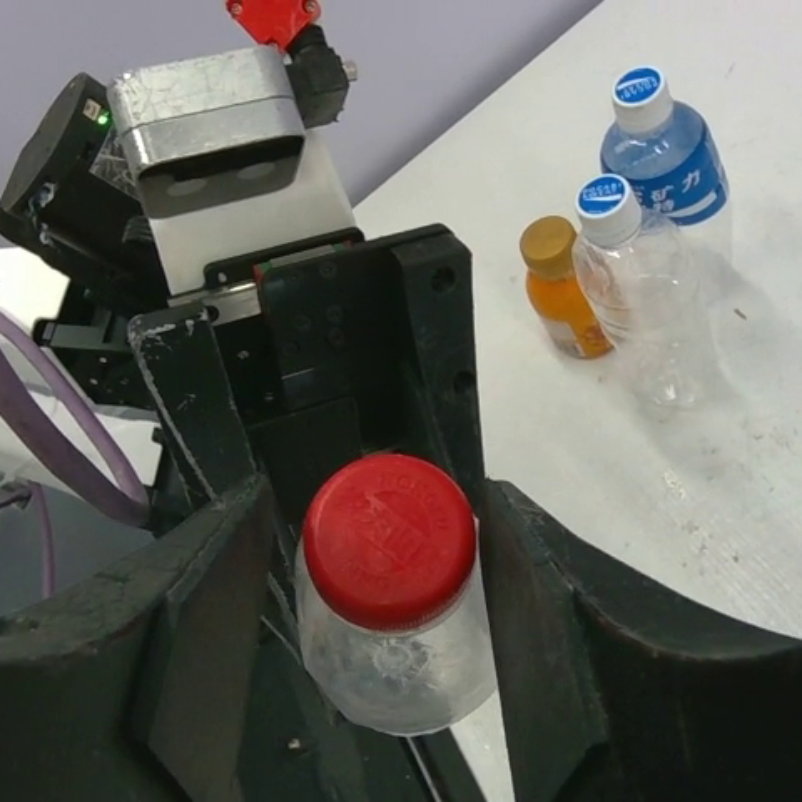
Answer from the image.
Q1. Cutting a strip off one side of this photo to lose the red cap located at column 390, row 527 but keep the blue-and-white bottle cap located at column 640, row 87, which side should I cut, left or right?
A1. Left.

Q2. Counting the blue-and-white bottle cap located at column 640, row 87 and the red cap located at column 390, row 527, how many lie further left in the image than the red cap located at column 390, row 527: none or one?
A2. None.

Q3. Which side should I shove the small orange bottle located at column 547, row 241 from, right or left, so it slides out of the frame across the closer side edge?
A3. Left.

